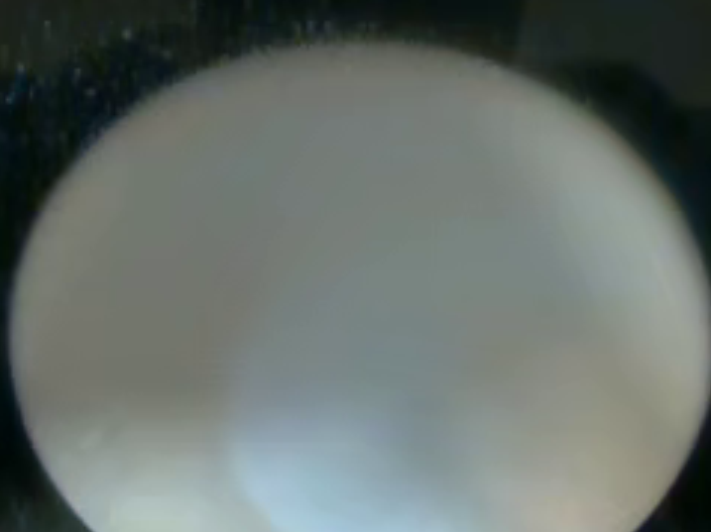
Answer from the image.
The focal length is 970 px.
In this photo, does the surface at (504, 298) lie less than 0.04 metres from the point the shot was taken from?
no
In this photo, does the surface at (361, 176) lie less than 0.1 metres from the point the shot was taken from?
yes
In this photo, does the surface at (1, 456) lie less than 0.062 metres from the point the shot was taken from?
no
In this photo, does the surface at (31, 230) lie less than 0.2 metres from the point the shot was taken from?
yes
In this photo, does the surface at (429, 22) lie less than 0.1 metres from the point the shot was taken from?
yes
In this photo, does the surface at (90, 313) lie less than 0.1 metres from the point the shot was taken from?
yes
